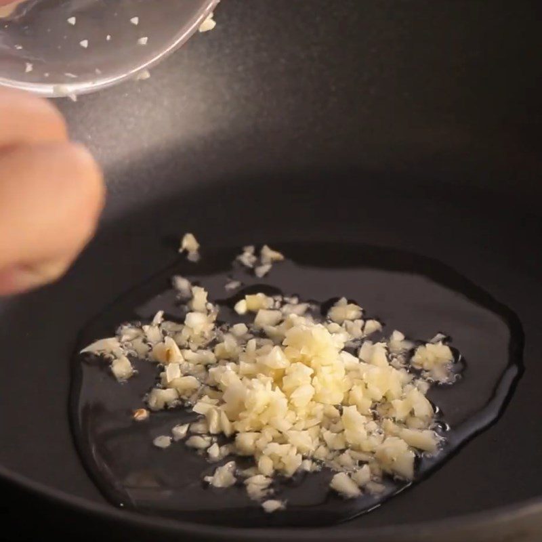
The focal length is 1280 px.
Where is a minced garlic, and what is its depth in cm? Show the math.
Location: (288, 389)
Endpoints: (90, 345), (431, 424)
Size in pixels = sqrt((431 - 90)**2 + (424 - 345)**2) = 350 px
True size ~ 8.3 cm
Distance = focal length * true size / size in pixels = 1280 * 8.3 / 350 = 30.4 cm
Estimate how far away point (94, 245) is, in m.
0.363
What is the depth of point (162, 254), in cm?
35.8
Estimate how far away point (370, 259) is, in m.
0.352
